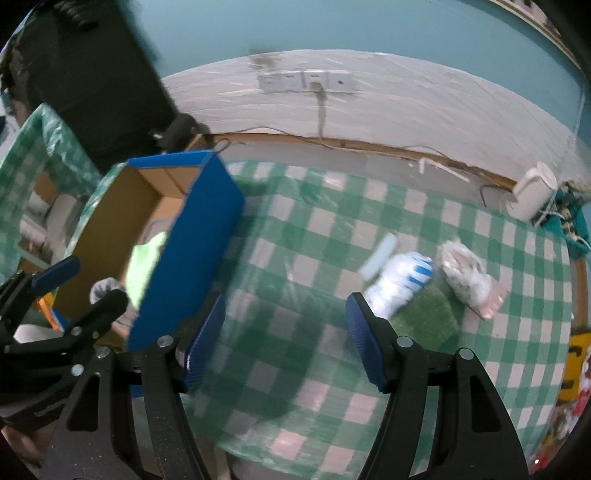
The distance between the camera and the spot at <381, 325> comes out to 83 millimeters.
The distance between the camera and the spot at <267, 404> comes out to 208 millimeters.
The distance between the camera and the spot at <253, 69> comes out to 649 millimeters.
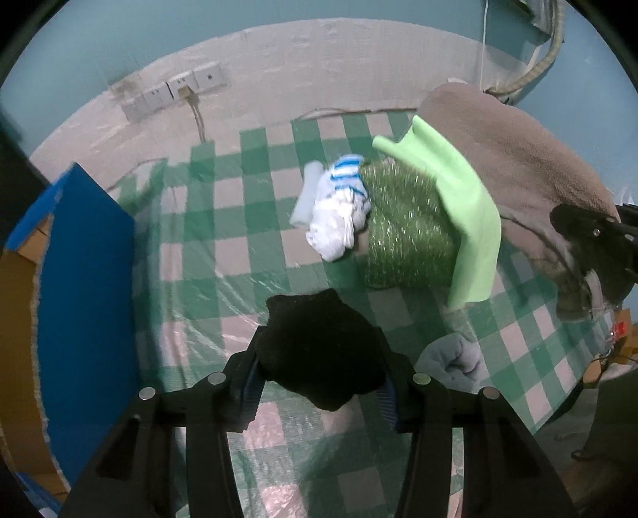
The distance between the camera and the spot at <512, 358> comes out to 163 millimeters.
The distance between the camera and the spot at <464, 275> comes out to 132 millimeters.
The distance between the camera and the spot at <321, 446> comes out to 143 millimeters.
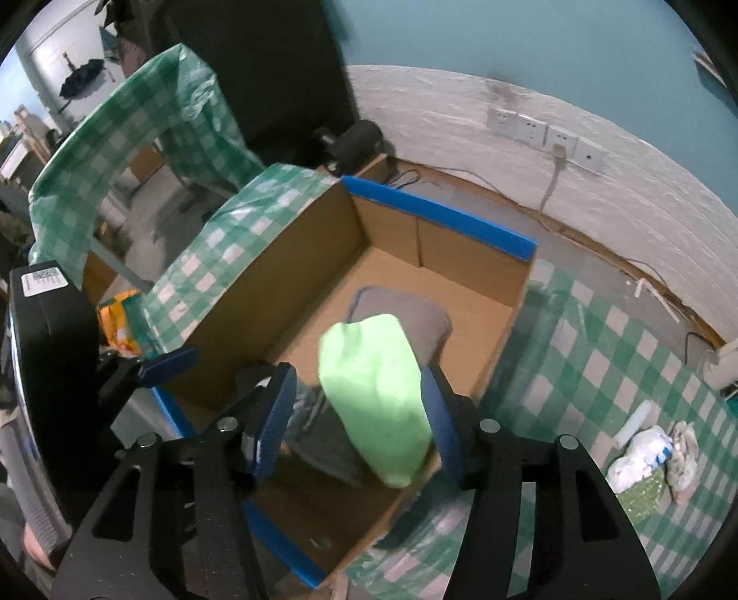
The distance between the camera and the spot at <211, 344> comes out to 256 millimeters.
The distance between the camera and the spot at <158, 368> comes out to 153 millimeters.
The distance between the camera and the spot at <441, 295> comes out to 319 millimeters.
